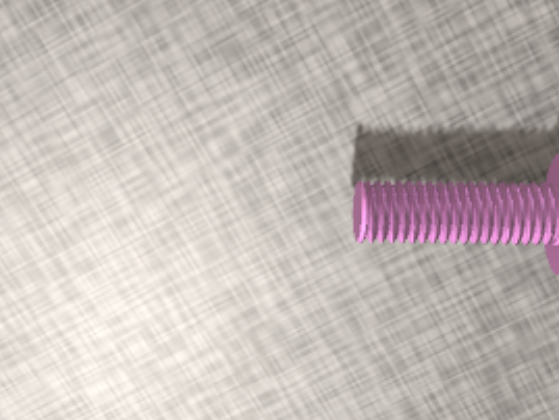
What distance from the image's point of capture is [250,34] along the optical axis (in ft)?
1.356

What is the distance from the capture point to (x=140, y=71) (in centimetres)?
41.5

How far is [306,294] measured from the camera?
0.445m

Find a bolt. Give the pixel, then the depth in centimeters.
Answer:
(510, 211), 41.7 centimeters

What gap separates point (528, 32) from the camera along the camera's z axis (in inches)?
16.54

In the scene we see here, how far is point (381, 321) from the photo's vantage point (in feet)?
1.478
